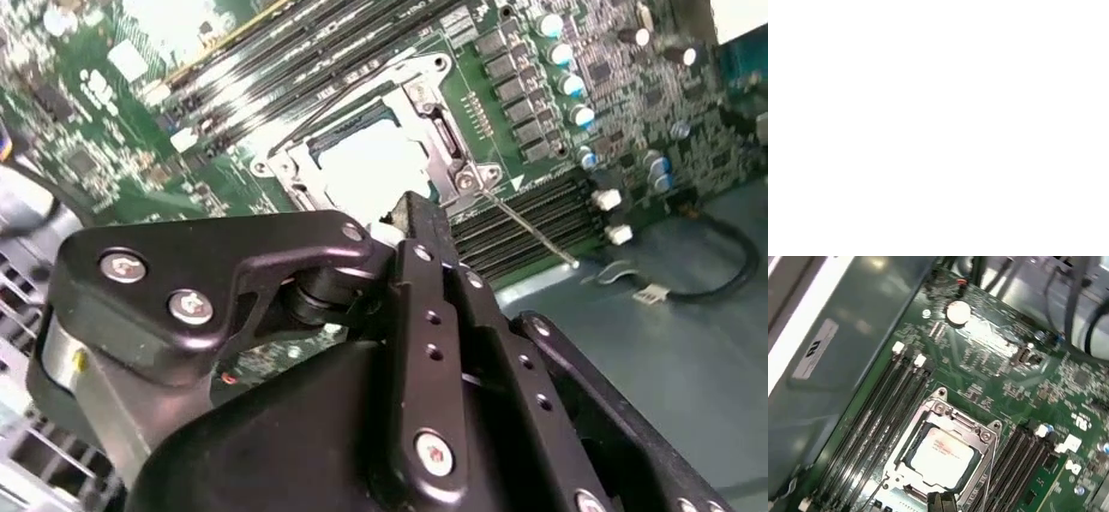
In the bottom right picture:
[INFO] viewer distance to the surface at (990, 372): 24 centimetres
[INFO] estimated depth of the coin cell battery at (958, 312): 24 centimetres
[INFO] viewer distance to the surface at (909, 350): 22 centimetres
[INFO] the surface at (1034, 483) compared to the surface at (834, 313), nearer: The surface at (834, 313)
